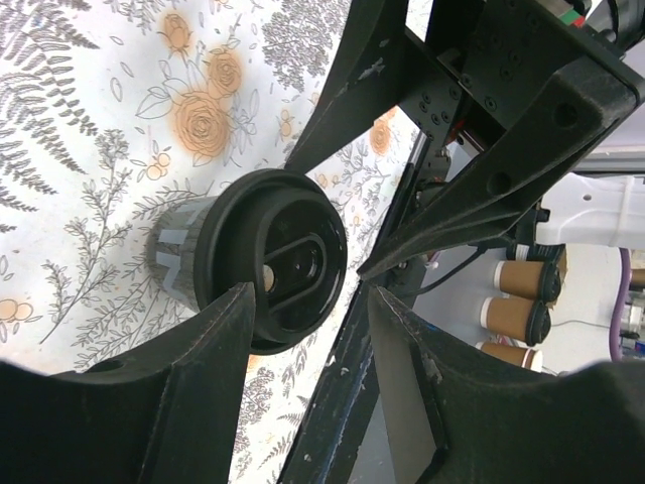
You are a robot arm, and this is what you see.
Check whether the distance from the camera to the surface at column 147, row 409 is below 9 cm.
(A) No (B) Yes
B
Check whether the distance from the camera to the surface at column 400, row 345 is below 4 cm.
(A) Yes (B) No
B
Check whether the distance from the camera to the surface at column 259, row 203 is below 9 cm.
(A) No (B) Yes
A
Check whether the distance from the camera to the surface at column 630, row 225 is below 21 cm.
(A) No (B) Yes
A
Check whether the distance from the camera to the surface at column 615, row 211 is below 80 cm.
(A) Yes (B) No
A
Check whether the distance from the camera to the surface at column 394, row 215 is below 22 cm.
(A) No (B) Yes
A
